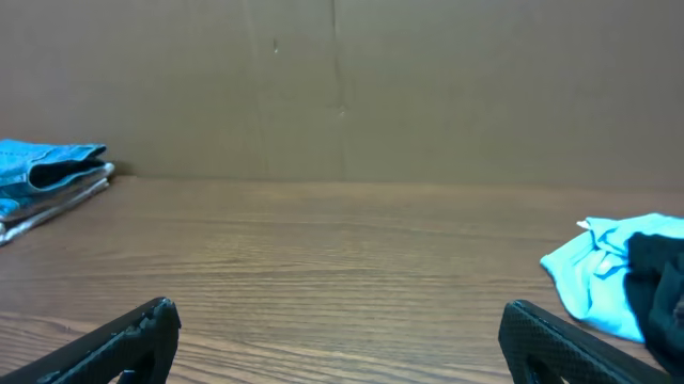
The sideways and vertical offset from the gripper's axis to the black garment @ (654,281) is 305 mm to the right and 148 mm down.
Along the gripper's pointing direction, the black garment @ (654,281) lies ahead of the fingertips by 198 mm.
